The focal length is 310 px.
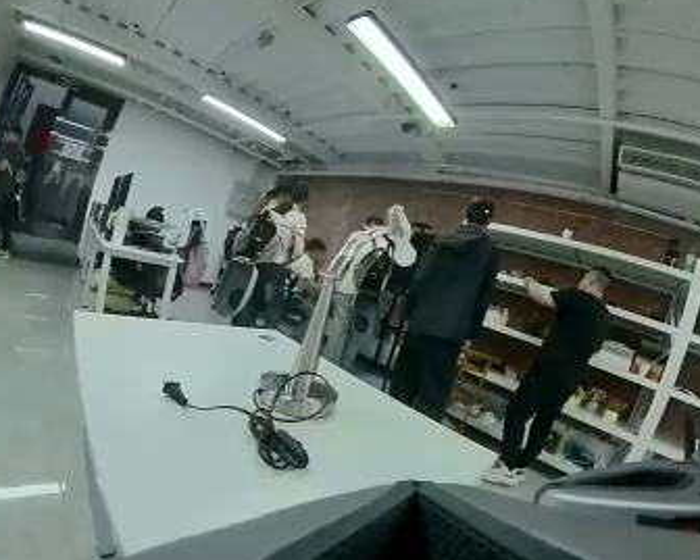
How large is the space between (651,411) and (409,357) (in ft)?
5.836

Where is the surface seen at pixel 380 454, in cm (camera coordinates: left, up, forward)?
(-4.1, -27.4, 44.3)

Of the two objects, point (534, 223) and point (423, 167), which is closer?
point (534, 223)

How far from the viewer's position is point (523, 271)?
2.774 m

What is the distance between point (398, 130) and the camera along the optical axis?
363.7 centimetres

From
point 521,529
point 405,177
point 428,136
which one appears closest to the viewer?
point 521,529

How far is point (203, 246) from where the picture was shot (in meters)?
2.791

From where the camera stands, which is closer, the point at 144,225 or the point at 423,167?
the point at 144,225

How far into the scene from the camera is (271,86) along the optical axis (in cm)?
357.4

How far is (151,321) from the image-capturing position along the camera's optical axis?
2.428 feet

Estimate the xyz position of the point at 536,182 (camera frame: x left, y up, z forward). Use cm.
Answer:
(-190.3, 110.3, 293.5)

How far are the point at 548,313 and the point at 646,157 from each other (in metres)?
1.561

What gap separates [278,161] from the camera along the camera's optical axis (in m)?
5.480

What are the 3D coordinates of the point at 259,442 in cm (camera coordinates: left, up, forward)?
(12.2, -20.2, 36.6)

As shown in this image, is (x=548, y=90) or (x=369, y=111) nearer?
(x=548, y=90)

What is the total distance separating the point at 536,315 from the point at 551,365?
1079 mm

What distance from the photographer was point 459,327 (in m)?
1.705

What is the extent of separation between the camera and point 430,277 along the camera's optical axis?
72.02 inches

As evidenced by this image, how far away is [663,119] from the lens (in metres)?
1.537

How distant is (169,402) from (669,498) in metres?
0.544

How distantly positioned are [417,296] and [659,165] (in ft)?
7.134

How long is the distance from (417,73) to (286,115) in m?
2.726

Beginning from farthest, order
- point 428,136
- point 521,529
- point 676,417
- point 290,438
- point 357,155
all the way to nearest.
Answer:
point 357,155 → point 428,136 → point 676,417 → point 290,438 → point 521,529
